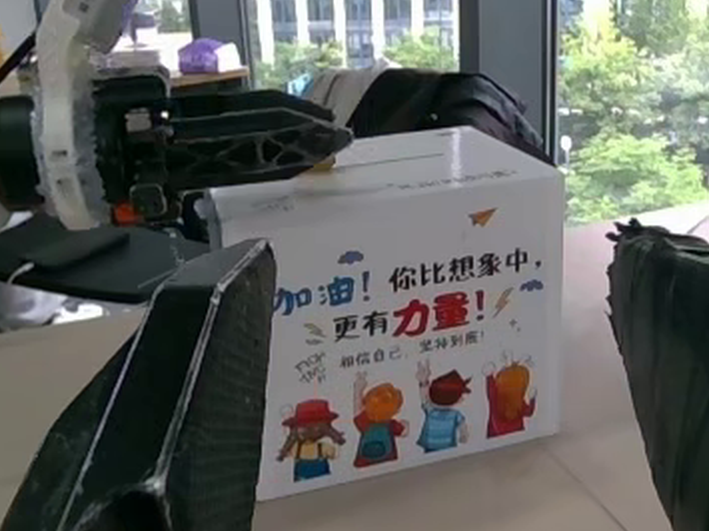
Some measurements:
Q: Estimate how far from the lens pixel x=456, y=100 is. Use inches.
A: 34.6
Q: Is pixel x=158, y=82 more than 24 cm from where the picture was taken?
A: yes
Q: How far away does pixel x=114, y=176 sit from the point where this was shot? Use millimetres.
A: 312
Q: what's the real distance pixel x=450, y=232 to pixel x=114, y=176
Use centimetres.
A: 15.3
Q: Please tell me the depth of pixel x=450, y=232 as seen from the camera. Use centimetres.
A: 37.2
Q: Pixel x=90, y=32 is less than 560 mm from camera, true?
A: yes
